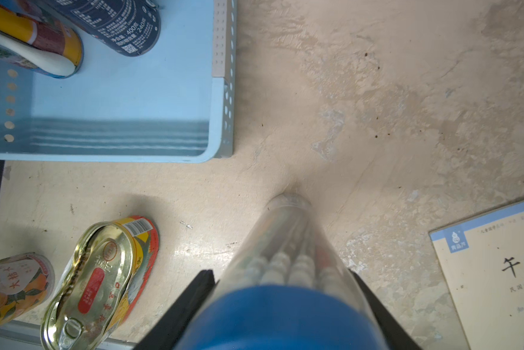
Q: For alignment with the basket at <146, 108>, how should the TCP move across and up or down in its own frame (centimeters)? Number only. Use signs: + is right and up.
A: -17.2, 3.8
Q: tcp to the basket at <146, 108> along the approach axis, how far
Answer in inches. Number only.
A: 7.8
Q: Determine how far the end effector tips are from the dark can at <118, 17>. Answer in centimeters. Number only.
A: 28.2
